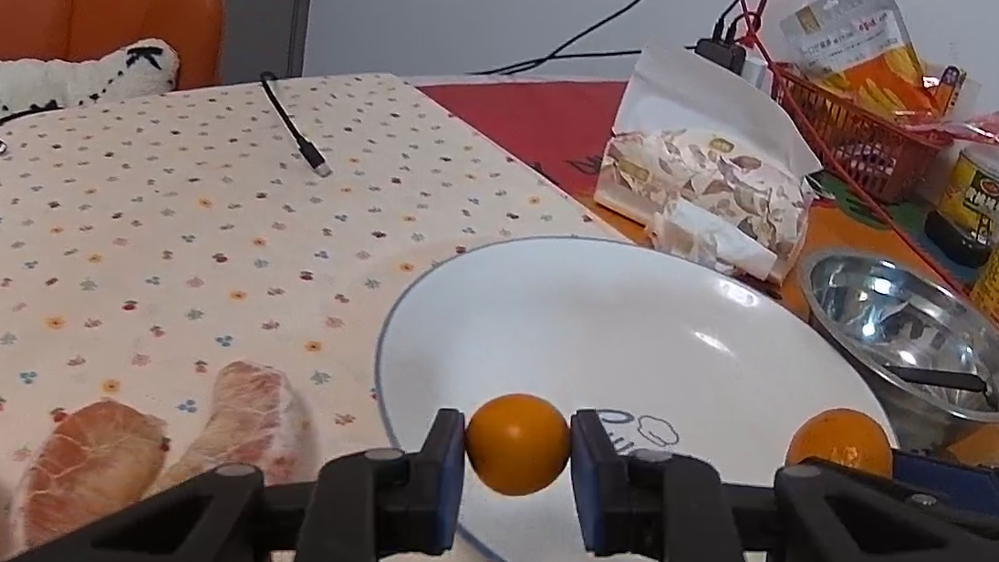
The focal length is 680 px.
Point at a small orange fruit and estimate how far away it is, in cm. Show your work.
Pixel: (516, 435)
Endpoints: (518, 393), (518, 494)
Size in pixels = 494 − 393 = 101 px
Actual size ≈ 2.2 cm
Distance from the camera = focal length × actual size ÷ size in pixels = 680 × 2.2 ÷ 101 = 14.8 cm
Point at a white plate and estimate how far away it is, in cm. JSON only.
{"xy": [683, 357], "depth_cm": 30.7}
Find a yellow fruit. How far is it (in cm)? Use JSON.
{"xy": [840, 435], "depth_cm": 18.4}
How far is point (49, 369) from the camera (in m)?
0.23
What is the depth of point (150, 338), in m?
0.26
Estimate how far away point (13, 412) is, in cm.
20.0
